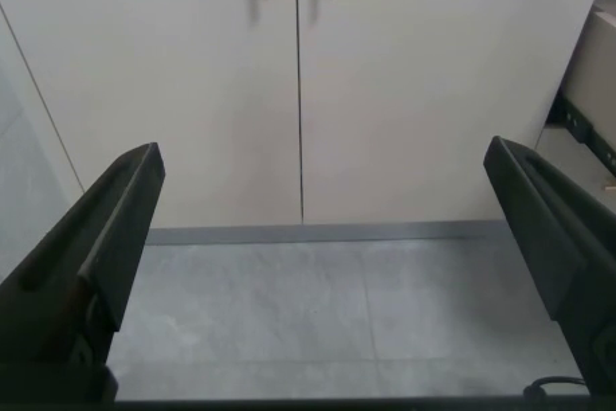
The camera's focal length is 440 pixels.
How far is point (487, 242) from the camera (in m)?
0.953
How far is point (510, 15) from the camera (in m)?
0.588
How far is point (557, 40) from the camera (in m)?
0.614
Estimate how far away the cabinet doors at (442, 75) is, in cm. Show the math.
Actual span ≈ 39.1 cm
Opposite edges: (301, 75), (561, 75)
Apparent span = 561 - 301 = 260 px
Depth = focal length · actual span / apparent span = 440 · 39.1 / 260 = 66.2 cm
